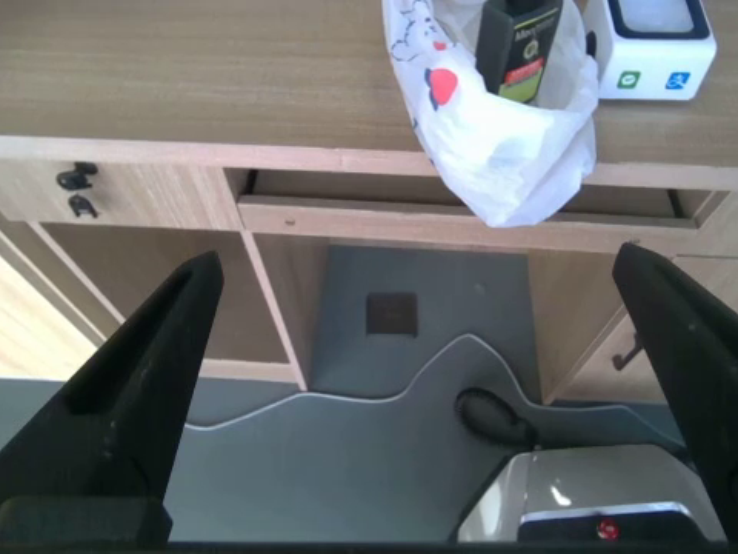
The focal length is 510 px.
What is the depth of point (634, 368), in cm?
83.3
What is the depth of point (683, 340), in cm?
10.5
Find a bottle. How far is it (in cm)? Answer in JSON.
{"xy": [517, 30], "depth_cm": 40.3}
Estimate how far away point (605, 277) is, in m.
0.754
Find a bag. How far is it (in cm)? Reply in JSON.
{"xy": [511, 148], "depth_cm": 35.6}
